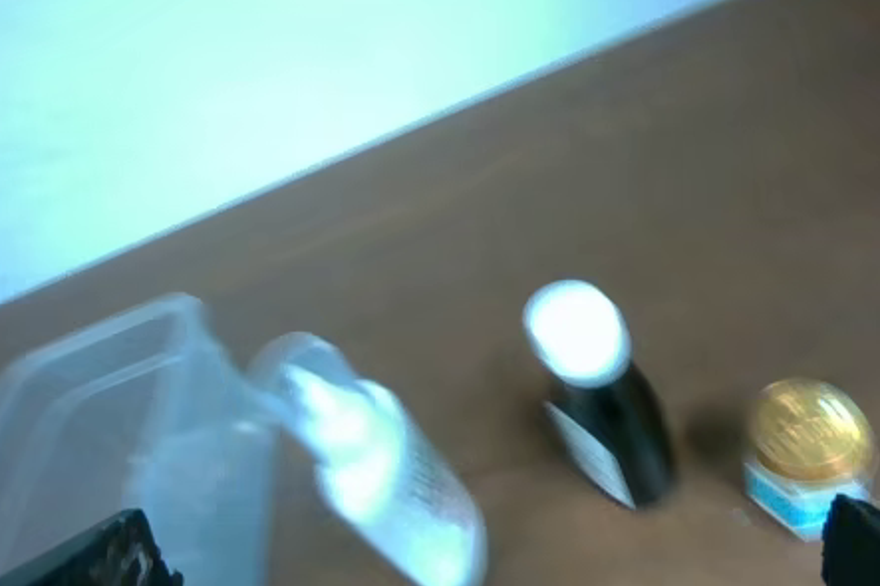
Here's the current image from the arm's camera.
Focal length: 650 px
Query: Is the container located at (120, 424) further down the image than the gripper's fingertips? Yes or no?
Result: No
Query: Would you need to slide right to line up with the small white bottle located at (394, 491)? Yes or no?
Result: No
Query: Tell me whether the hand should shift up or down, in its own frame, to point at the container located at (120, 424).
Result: Down
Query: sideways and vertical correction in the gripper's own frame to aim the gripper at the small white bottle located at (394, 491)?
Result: Left 2.6cm, then down 8.4cm
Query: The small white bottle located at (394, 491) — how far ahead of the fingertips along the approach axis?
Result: 11.1cm
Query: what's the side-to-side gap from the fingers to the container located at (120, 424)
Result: Left 22.5cm
